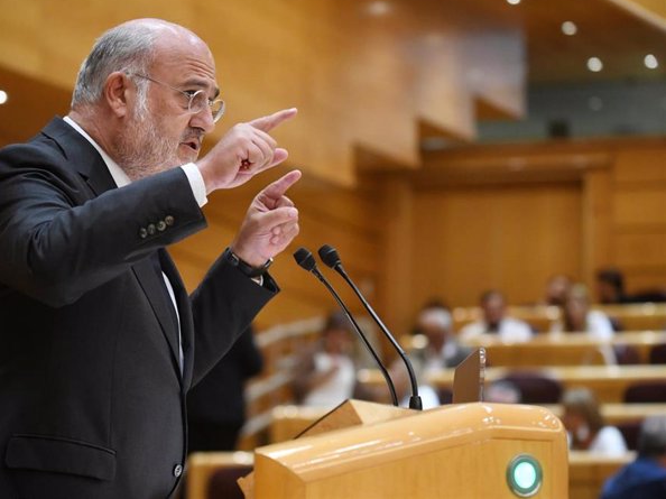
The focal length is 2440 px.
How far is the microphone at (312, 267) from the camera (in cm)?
308.8
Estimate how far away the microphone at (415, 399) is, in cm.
303.9
